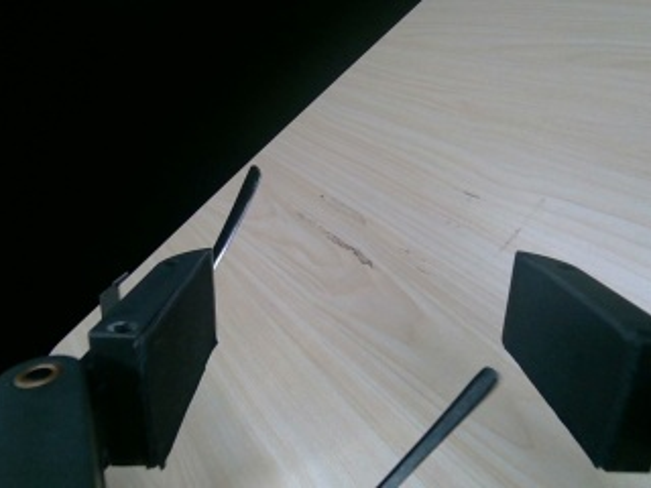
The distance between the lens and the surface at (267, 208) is 39.4 centimeters.
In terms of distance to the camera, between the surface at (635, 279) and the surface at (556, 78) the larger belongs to the surface at (556, 78).
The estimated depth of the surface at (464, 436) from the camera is 22.0 centimeters.
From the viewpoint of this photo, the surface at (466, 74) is 38.2 centimeters away.
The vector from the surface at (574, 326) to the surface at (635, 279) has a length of 18.8 centimeters.
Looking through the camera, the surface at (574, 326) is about 7.9 centimeters away.
